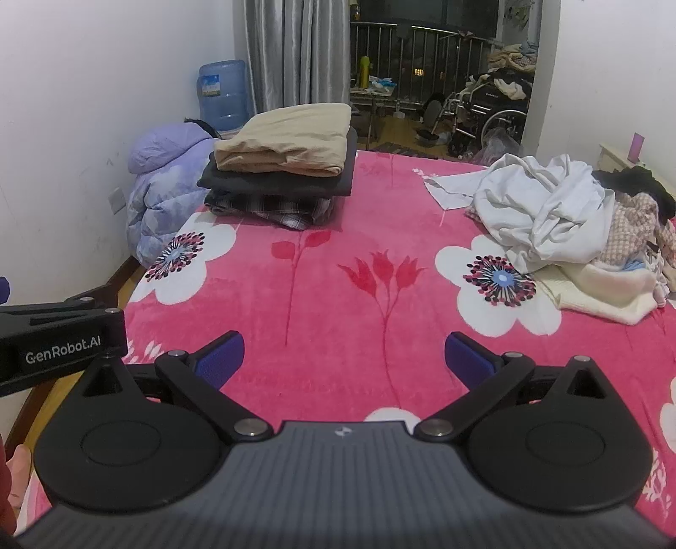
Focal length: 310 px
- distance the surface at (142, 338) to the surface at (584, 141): 214.7 centimeters.
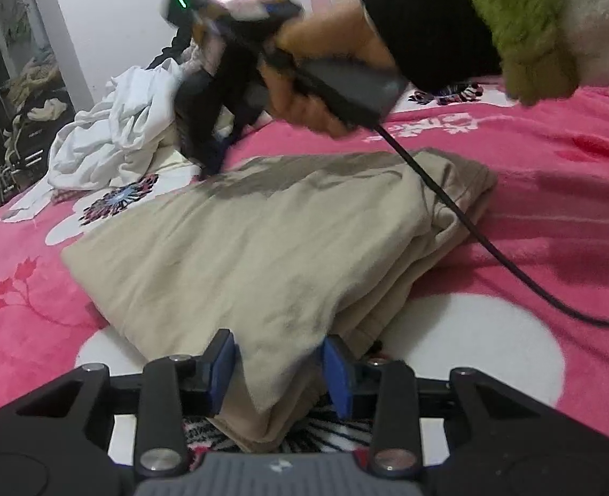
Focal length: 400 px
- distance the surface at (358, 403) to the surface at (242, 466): 4.4 centimeters.
